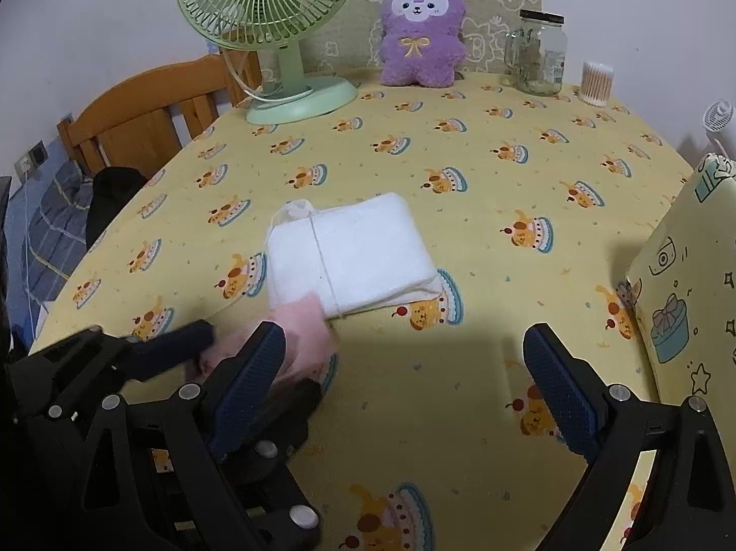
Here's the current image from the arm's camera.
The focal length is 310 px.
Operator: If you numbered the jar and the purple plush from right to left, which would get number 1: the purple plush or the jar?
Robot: the jar
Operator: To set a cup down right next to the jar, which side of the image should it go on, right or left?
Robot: right
